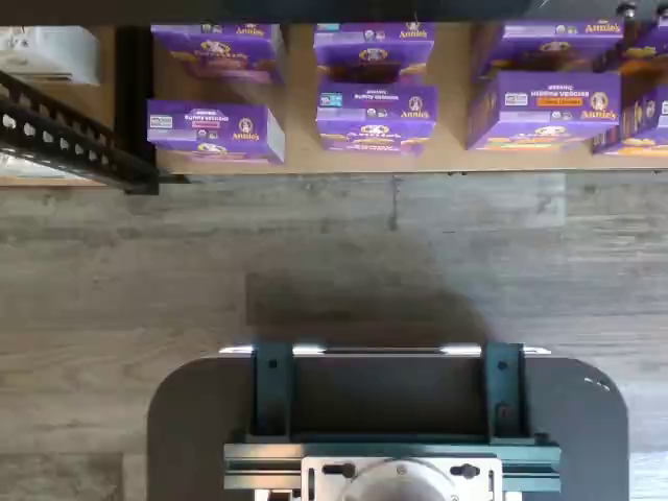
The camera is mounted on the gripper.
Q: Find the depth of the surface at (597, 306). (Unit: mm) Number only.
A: 1010
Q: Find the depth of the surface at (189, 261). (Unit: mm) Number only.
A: 1030
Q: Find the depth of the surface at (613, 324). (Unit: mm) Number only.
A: 1009
